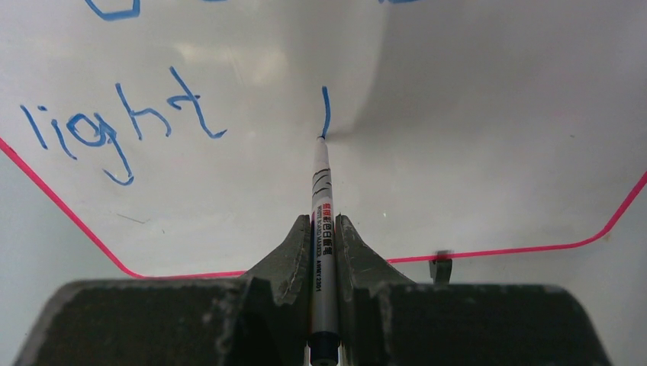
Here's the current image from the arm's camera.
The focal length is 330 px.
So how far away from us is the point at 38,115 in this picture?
18.5cm.
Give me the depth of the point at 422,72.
17.2cm.
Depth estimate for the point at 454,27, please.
15.7cm.
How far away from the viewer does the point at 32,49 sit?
16.0cm.
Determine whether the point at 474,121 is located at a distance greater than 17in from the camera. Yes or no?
No.
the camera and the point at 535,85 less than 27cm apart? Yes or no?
Yes.
